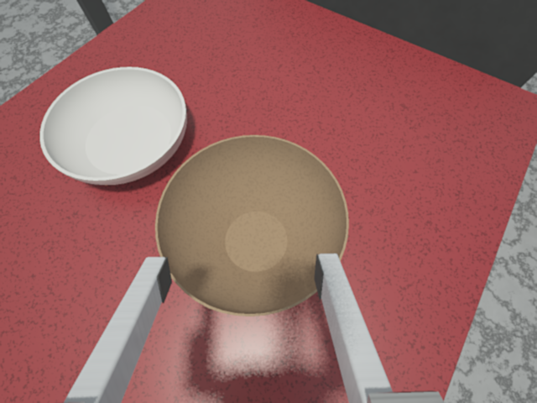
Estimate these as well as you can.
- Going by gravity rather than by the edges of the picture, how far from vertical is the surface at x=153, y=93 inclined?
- approximately 44 degrees
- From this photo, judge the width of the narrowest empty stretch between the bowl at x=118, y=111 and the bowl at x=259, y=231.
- approximately 5 cm
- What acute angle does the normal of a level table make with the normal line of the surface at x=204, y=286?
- approximately 63 degrees
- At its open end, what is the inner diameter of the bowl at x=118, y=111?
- approximately 14 cm
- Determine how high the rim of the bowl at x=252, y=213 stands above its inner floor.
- approximately 7 cm
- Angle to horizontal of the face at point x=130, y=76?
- approximately 76 degrees
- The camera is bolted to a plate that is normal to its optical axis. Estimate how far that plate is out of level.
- approximately 24 degrees
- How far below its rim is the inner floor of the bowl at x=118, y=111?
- approximately 3 cm
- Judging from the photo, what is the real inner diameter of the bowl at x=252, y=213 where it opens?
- approximately 14 cm
